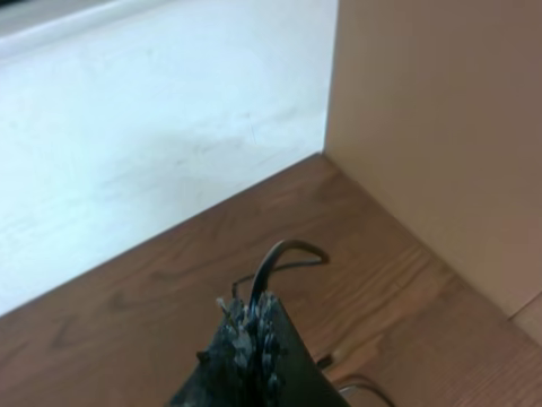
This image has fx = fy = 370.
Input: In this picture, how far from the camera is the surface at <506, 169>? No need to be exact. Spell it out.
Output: forty-four centimetres
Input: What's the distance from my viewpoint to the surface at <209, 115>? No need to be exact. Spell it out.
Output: fifty-three centimetres
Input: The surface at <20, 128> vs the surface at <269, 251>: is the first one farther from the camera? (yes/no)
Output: no
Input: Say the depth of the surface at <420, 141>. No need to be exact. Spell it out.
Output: fifty-three centimetres
